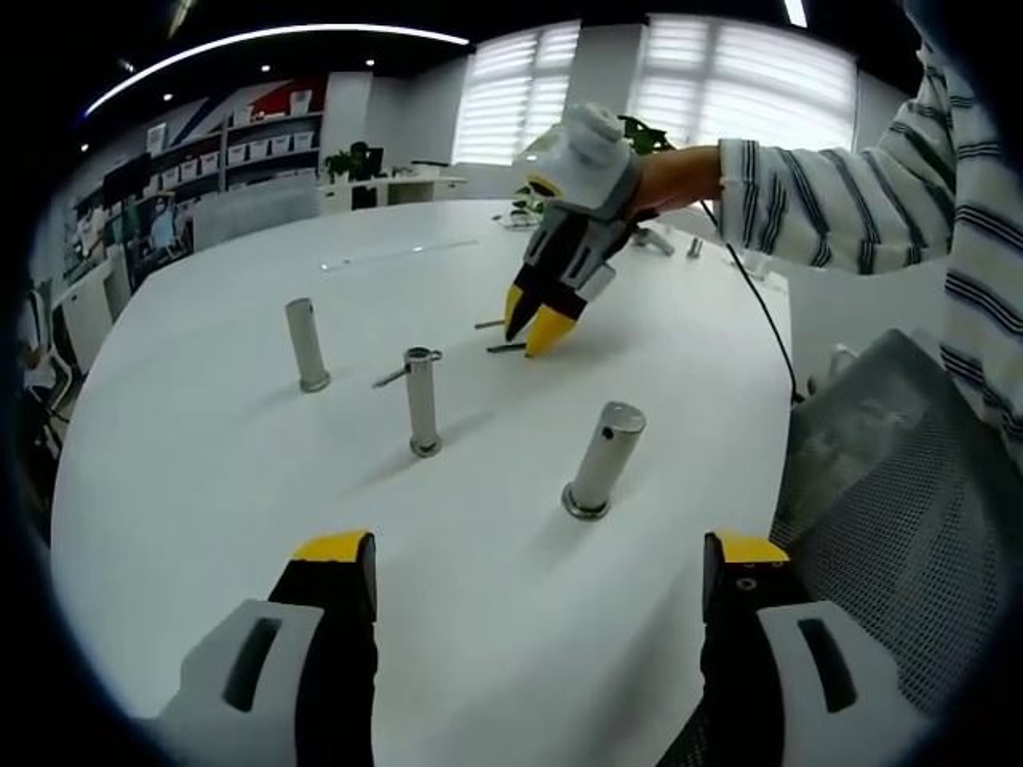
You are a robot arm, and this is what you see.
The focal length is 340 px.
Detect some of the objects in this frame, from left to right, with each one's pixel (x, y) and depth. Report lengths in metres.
- thin metal rod: [314, 376], 0.207 m
- green potted plant: [338, 165], 2.250 m
- white desk: [402, 189], 3.122 m
- thin metal rod: [425, 441], 0.184 m
- thin metal rod: [619, 425], 0.135 m

